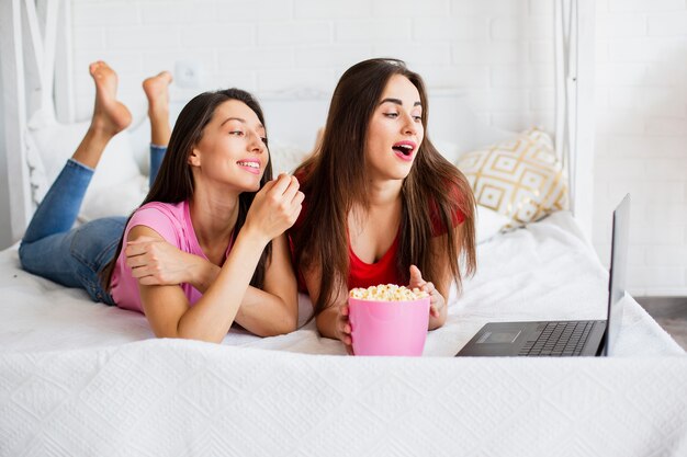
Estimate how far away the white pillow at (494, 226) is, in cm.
236.3
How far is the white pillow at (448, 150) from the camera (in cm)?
276.4
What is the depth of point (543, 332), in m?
1.15
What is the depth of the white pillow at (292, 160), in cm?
263.3
